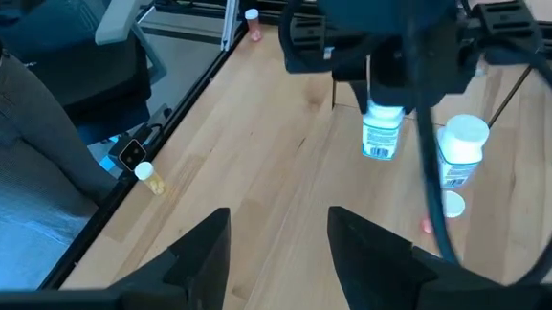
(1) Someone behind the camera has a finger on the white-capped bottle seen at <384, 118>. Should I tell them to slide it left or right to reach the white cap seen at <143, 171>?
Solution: left
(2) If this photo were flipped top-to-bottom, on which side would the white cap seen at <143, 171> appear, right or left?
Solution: left
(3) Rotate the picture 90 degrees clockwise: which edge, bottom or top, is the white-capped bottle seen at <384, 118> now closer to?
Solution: bottom
